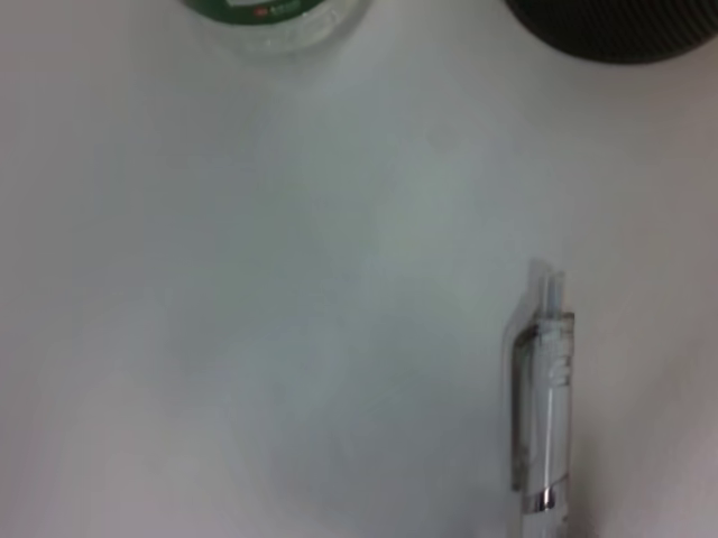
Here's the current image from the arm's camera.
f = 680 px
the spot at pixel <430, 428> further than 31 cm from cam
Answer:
Nope.
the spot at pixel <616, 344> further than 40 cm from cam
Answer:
Nope.
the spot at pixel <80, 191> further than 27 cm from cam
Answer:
Nope.
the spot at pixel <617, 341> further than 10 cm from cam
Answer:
Yep.
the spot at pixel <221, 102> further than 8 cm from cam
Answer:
Yep.
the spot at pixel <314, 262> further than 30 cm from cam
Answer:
Nope.
